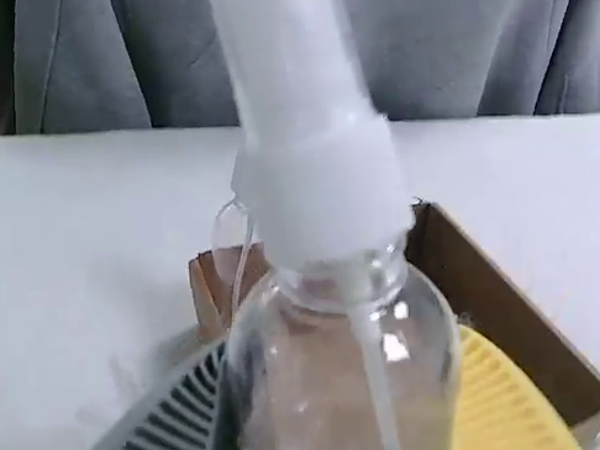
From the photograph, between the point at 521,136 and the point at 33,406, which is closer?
the point at 33,406

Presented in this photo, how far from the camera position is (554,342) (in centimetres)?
25.3

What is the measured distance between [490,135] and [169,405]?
39.1 centimetres

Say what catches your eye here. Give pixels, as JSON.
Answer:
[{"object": "clear bottle", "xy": [343, 407]}]

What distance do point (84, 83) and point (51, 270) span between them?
215 millimetres

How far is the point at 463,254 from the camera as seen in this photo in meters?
0.300

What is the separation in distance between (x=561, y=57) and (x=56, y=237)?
45.0cm

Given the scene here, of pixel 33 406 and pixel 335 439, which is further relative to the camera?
pixel 33 406

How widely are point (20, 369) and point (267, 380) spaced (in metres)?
0.227

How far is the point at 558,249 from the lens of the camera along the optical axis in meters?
0.352

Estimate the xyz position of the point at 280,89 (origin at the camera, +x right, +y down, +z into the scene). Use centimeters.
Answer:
(-0.2, -1.6, 6.7)

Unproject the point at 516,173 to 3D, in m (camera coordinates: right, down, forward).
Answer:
(0.156, -0.037, 0.401)

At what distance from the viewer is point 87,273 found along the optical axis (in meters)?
0.313

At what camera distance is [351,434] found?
8.3 cm

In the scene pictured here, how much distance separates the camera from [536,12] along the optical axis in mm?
469

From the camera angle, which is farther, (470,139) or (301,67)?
(470,139)

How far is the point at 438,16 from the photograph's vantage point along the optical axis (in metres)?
0.453

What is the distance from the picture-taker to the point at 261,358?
0.286 feet
